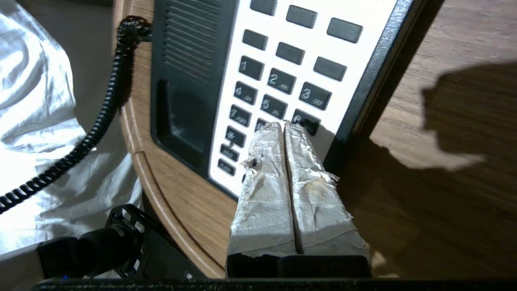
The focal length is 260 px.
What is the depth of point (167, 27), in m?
0.159
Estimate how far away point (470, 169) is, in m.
0.135
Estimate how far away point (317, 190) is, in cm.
8.4
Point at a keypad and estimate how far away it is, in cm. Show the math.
Location: (280, 81)
Edge pixels: (269, 76), (293, 86)
Size in the image = sqrt((293 - 269)^2 + (86 - 76)^2) = 26 px
Real size: about 1.4 cm
Depth = focal length * real size / size in the image = 260 * 1.4 / 26 = 14.0 cm
